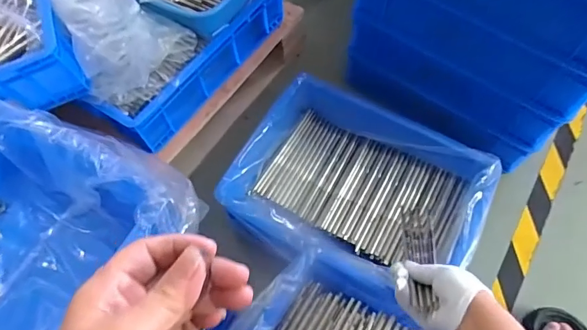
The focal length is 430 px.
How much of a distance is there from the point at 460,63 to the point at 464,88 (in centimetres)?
4.6

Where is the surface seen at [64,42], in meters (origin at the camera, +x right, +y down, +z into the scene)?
(-0.327, -0.175, 0.617)

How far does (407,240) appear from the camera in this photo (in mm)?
607

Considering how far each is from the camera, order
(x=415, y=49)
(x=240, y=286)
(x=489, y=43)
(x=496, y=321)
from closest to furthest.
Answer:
(x=240, y=286)
(x=496, y=321)
(x=489, y=43)
(x=415, y=49)

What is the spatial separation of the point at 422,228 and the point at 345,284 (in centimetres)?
14.4

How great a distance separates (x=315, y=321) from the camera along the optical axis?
57.3 cm

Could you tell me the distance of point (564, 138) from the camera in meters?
0.902

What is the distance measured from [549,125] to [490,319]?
16.94 inches

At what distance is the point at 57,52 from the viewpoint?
1.993 ft

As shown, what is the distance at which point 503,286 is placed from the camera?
76.8 centimetres

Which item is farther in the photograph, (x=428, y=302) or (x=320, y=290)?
(x=320, y=290)

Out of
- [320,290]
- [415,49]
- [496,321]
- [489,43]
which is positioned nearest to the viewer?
[496,321]

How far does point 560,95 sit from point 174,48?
2.009 feet

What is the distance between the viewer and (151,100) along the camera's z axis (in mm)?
704

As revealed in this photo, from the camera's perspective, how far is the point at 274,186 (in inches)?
32.91

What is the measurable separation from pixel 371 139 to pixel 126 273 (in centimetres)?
68.7

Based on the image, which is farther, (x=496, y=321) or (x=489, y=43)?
(x=489, y=43)

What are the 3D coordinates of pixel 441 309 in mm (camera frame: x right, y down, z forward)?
(166, 162, 483)

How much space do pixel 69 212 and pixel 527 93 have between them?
2.320ft

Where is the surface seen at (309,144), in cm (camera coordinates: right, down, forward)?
(3.2, -4.1, 88.7)

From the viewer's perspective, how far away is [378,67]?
2.731ft

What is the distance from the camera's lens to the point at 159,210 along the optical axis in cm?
50.2

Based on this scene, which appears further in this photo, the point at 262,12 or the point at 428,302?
the point at 262,12
